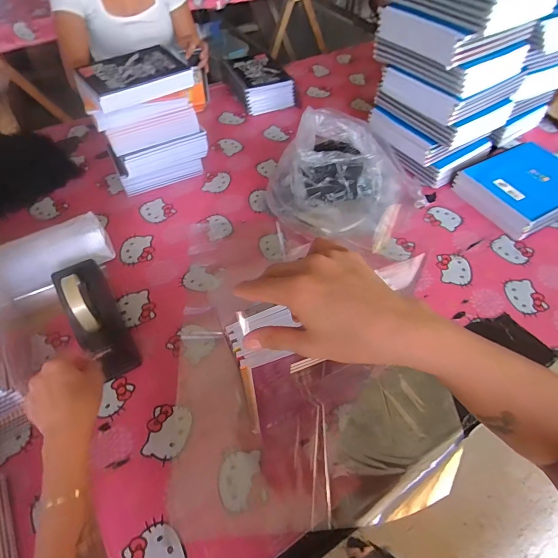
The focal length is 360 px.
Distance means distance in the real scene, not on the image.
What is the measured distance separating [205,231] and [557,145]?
3.729 ft

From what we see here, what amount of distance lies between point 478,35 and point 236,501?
88.3cm

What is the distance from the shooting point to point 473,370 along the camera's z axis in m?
0.282

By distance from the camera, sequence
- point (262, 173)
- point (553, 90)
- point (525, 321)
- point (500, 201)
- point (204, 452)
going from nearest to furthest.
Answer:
1. point (204, 452)
2. point (525, 321)
3. point (500, 201)
4. point (262, 173)
5. point (553, 90)

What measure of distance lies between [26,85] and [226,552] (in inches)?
93.70

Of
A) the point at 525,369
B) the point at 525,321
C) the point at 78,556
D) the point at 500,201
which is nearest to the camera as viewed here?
the point at 525,369

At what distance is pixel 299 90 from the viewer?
1224 mm

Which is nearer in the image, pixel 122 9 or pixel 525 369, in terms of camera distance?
pixel 525 369

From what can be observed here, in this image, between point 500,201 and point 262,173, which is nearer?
point 500,201

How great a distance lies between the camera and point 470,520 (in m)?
1.353

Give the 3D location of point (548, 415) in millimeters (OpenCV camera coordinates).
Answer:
(223, 113, 300)

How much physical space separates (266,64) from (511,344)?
3.502ft

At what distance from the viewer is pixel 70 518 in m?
0.352

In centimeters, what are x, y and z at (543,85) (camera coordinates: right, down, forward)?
(81.4, -59.7, 111.9)

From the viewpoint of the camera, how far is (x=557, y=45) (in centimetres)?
103.1

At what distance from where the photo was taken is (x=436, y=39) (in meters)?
0.706

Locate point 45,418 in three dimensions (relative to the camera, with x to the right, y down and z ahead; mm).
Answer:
(-257, 154, 400)

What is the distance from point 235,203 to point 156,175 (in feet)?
0.672

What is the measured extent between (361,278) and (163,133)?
74.0 centimetres

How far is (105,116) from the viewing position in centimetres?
73.8

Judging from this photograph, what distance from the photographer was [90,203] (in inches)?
35.45

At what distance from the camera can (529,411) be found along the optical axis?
0.297 meters

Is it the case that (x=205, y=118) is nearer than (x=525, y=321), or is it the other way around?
(x=525, y=321)
